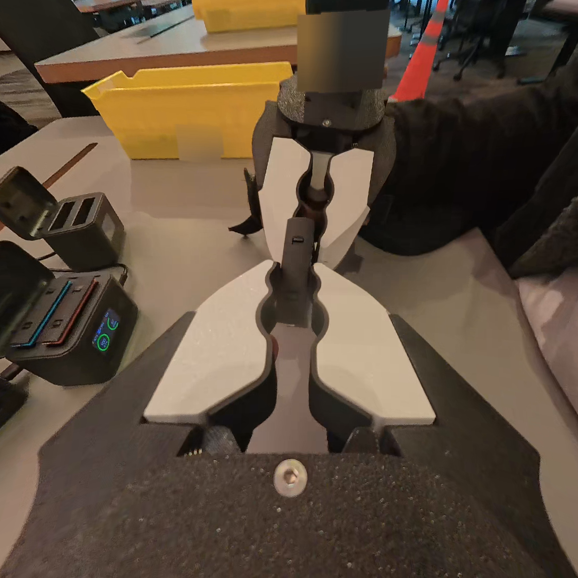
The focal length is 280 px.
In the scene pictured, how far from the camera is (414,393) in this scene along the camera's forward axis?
0.068m

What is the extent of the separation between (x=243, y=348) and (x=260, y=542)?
45mm

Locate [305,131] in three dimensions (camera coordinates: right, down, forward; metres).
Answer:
(0.011, -0.104, 0.183)

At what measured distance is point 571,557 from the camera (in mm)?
137

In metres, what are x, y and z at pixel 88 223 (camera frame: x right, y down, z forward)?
(-0.188, -0.062, 0.268)

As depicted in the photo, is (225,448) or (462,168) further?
(462,168)

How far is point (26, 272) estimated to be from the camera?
21.5cm

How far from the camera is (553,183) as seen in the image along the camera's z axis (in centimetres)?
20.5

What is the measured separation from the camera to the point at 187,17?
949 millimetres

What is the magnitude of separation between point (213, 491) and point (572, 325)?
0.234 meters

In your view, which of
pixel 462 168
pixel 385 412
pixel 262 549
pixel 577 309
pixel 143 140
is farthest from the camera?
pixel 143 140

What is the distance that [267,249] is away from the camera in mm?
305

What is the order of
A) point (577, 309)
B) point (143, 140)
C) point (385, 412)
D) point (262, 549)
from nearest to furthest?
point (262, 549), point (385, 412), point (577, 309), point (143, 140)

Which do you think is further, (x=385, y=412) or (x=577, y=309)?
(x=577, y=309)

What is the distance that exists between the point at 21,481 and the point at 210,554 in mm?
226

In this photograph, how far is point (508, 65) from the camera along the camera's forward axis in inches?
110.85

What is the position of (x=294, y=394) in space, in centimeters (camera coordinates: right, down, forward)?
(0.4, 7.6, 20.2)

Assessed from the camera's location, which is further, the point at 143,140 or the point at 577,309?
the point at 143,140

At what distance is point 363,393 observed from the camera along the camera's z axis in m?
0.068

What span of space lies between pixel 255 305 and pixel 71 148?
0.642 meters

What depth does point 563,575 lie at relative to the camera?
0.137 ft

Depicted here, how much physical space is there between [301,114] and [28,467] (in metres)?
0.290

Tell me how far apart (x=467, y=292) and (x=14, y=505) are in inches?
14.02
